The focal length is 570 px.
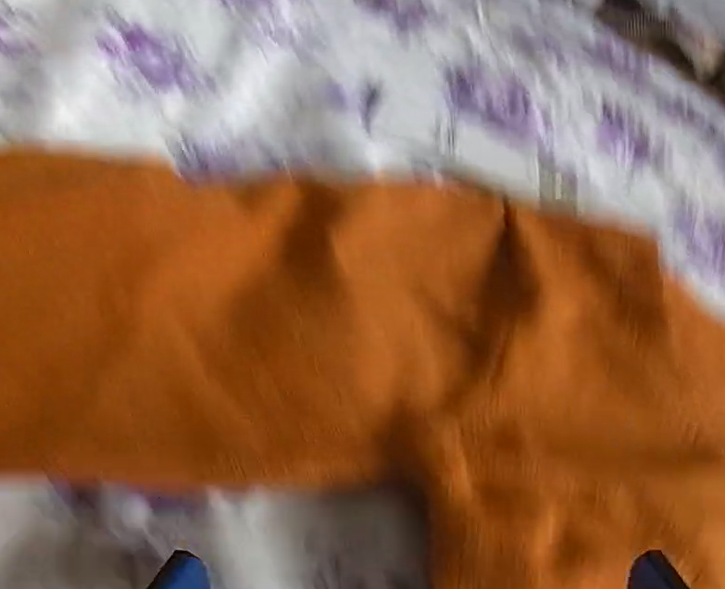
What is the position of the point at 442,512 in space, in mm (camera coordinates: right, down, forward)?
(19, 51, 126)

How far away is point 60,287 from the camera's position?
0.433 feet

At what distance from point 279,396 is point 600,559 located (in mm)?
96

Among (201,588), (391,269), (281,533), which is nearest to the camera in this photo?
(201,588)

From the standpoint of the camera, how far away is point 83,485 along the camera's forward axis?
0.11m

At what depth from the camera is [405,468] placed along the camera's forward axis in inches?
5.40

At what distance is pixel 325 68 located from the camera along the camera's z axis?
0.27 m

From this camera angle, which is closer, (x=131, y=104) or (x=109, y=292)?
(x=109, y=292)

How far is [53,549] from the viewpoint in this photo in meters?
0.10

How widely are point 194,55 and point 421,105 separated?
113mm

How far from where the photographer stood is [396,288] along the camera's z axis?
17.4cm

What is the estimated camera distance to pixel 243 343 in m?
0.14

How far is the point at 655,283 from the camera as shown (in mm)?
226

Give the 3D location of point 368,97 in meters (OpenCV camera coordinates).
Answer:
(0.001, -0.095, 0.264)

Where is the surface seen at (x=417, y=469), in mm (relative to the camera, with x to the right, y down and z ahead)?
(13, 43, 136)

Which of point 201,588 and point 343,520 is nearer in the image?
point 201,588

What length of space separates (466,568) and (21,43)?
24.8 cm

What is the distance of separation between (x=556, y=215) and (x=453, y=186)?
4.8 cm

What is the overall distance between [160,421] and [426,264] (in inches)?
3.96

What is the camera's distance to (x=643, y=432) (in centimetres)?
17.3

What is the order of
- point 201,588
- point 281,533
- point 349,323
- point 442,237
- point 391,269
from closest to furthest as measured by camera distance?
point 201,588 < point 281,533 < point 349,323 < point 391,269 < point 442,237

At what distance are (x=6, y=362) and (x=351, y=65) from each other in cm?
22.2

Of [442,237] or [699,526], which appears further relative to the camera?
[442,237]
